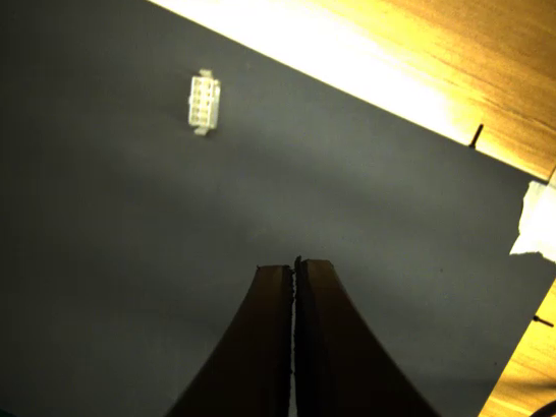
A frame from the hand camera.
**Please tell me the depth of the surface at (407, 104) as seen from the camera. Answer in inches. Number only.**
10.8

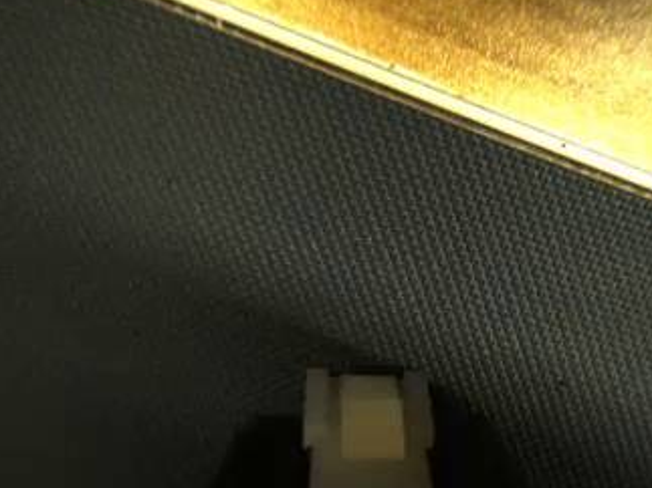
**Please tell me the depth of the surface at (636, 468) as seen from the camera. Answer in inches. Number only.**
4.9

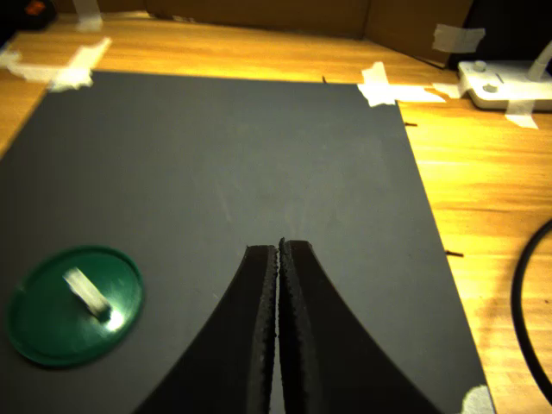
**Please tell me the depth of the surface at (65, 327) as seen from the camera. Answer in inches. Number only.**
12.6

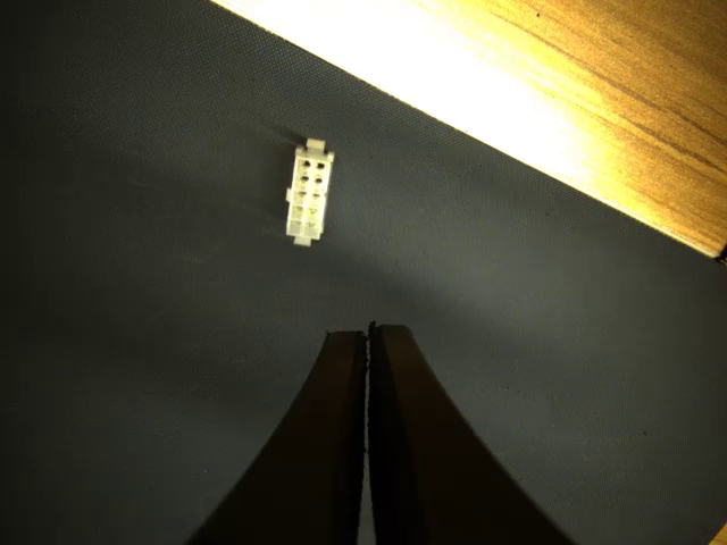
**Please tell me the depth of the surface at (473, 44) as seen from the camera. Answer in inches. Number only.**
7.8

